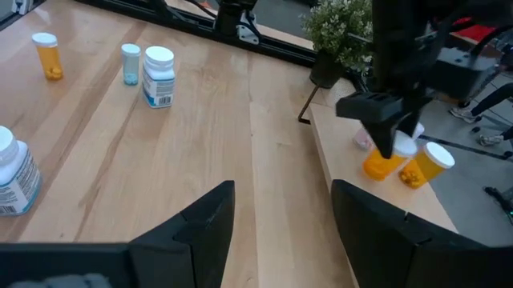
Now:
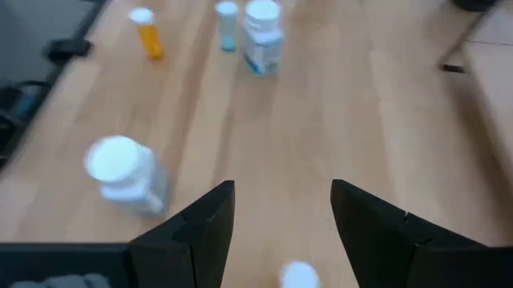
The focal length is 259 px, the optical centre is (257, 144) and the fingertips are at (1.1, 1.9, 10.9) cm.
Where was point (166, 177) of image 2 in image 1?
[39, 178]
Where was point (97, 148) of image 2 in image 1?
out of view
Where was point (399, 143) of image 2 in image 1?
[263, 168]
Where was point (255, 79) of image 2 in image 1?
[149, 109]
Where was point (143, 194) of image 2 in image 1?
[6, 180]
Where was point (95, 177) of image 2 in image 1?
out of view
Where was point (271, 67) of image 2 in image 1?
[164, 101]
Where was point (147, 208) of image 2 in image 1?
[8, 202]
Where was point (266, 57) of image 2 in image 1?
[160, 91]
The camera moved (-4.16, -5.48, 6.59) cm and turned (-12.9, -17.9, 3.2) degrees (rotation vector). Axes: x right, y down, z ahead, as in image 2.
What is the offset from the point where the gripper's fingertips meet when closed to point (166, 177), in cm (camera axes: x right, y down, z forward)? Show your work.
In image 1: (39, 178)
Lens distortion: small
With the camera's turn undone = (39, 178) rotated by (12.9, 17.9, -3.2) degrees = (153, 126)
Parallax in y = 126 − 177 = -51 px
Pixels from centre = 126 − 144 = -18 px
Depth = (focal length × move down − pixels from centre × move ahead) / parallax = (259 × (-5.48) − (-18) × 6.59) / (-51) = (-1419.32 − (-118.62)) / (-51) = -1300.7 / (-51) = 25.5 cm
Right of the camera = (x − centre x) × depth / focal length = (166 − 257) × 25.5 / 259 = -9.0 cm
Down from the camera = (y − centre y) × depth / focal length = (177 − 144) × 25.5 / 259 = 3.2 cm
From the fingertips = (right, down, depth) − fingertips = (-9.0, 3.2, 25.5) − (1.1, 1.9, 10.9) = (-10.1, 1.3, 14.6) cm
Between the fingers? no
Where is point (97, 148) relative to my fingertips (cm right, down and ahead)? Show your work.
In image 1: out of view, so can't triangulate
Depth ≈ 19.9 cm
Right of the camera = (x − centre x) × depth / focal length = (97 − 257) × 19.9 / 259 = -12.3 cm
Down from the camera = (y − centre y) × depth / focal length = (148 − 144) × 19.9 / 259 = 0.3 cm
From the fingertips = (right, down, depth) − fingertips = (-12.3, 0.3, 19.9) − (1.1, 1.9, 10.9) = (-13.4, -1.6, 9.0) cm
Between the fingers? no
